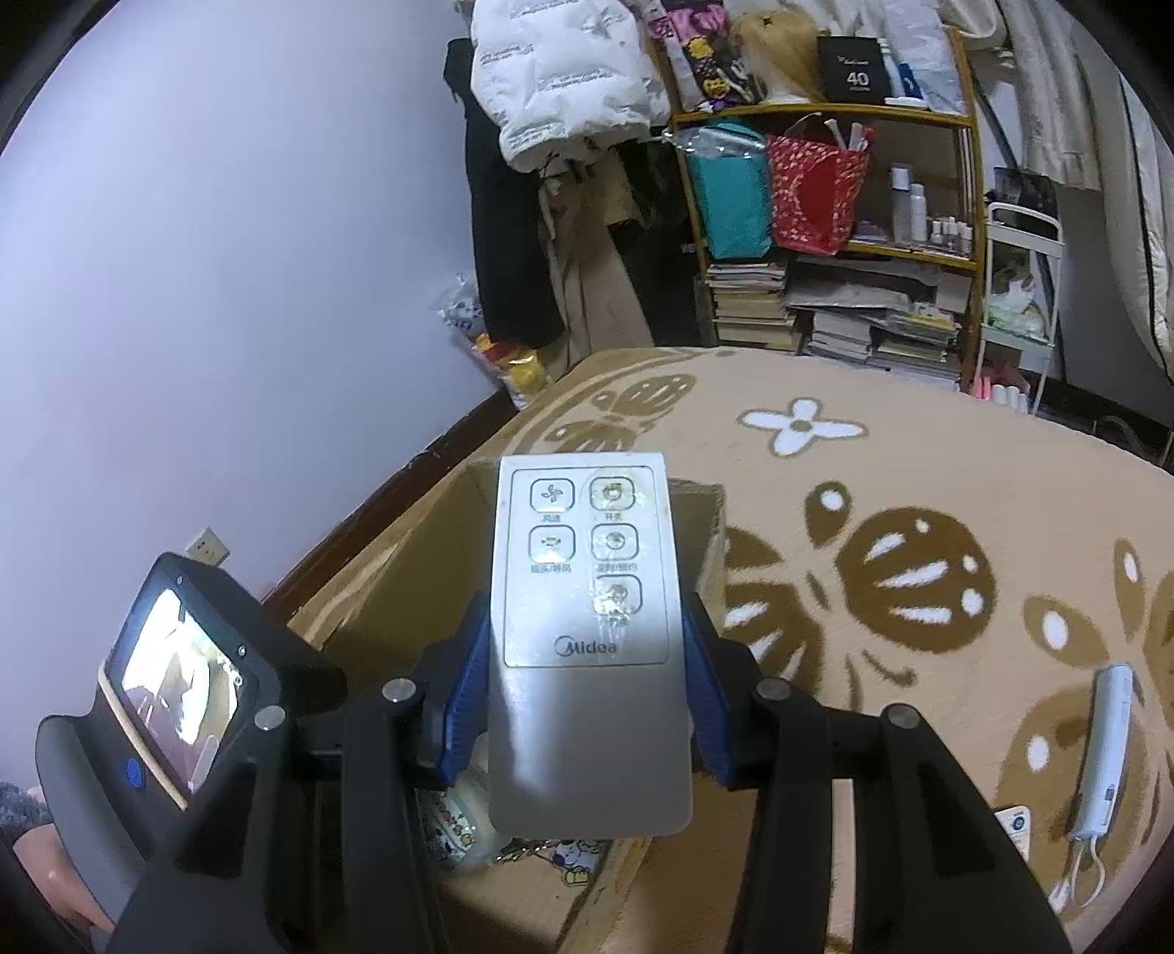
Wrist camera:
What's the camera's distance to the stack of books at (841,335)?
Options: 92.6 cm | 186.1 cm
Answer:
92.6 cm
